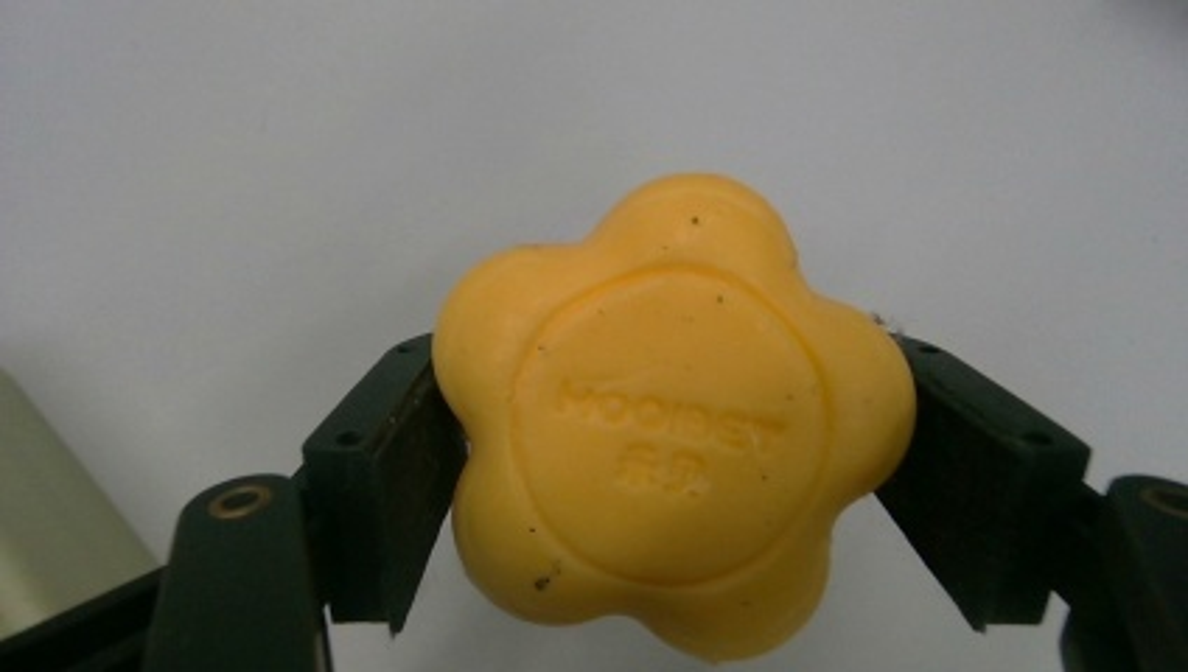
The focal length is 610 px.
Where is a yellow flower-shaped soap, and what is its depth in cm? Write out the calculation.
Position in the image: (682, 399)
Edges: (483, 586), (810, 292)
Apparent size = sqrt((810 - 483)^2 + (586 - 292)^2) = 440 px
Actual size ≈ 5.2 cm
Depth = focal length * actual size / apparent size = 610 * 5.2 / 440 = 7.2 cm
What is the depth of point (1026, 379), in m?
0.15
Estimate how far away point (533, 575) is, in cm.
7.1
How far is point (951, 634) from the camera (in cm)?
13.3
